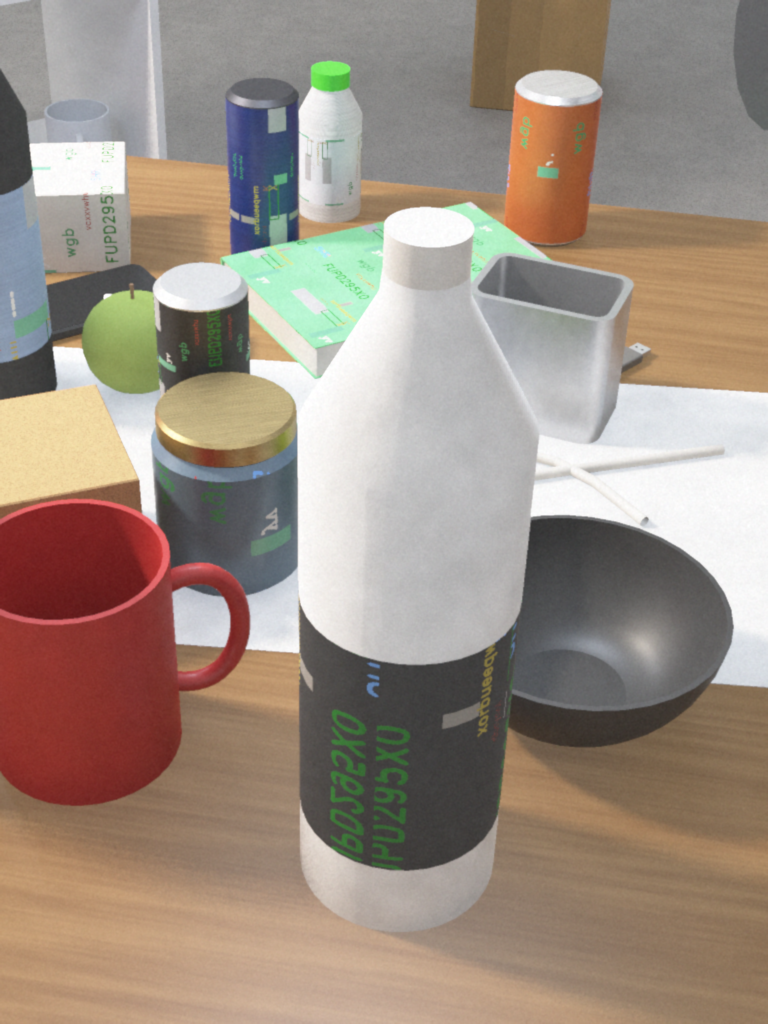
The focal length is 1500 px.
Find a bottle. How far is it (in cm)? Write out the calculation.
Pixel: (330, 147)
Edges: (330, 62), (330, 222)
Span in pixels = 222 - 62 = 160 px
Physical span ≈ 12.4 cm
Distance = focal length × physical span / span in pixels = 1500 × 12.4 / 160 = 116.2 cm
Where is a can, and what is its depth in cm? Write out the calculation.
Pixel: (262, 163)
Edges: (261, 78), (266, 246)
Span in pixels = √((266 - 261)² + (246 - 78)²) = 168 px
Physical span ≈ 12.1 cm
Distance = focal length × physical span / span in pixels = 1500 × 12.1 / 168 = 108.0 cm
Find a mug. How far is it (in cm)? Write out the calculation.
Pixel: (101, 668)
Edges: (125, 506), (125, 795)
Span in pixels = 795 - 506 = 289 px
Physical span ≈ 13.6 cm
Distance = focal length × physical span / span in pixels = 1500 × 13.6 / 289 = 70.6 cm
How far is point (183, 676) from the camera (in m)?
0.730
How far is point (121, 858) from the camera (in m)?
0.677
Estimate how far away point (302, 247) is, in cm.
112.0
